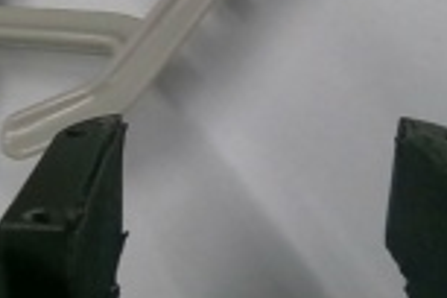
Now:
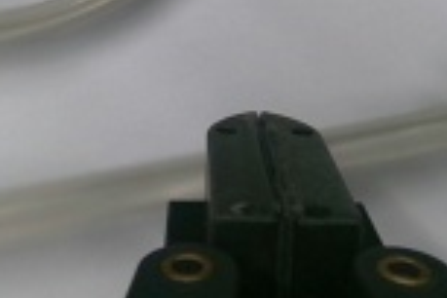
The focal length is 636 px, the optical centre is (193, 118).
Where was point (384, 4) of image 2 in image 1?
out of view
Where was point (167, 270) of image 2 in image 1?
on the gripper
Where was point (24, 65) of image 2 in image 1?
out of view
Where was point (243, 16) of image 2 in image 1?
out of view
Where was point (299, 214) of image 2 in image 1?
on the gripper
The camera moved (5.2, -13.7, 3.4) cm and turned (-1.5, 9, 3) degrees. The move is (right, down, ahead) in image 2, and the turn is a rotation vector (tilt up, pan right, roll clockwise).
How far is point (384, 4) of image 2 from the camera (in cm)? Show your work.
Match in image 1: out of view, so can't triangulate
Estimated depth ~ 18.4 cm
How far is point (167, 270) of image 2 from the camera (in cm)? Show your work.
Match in image 1: it moves with the camera, so can't triangulate
Estimated depth ~ 7.3 cm
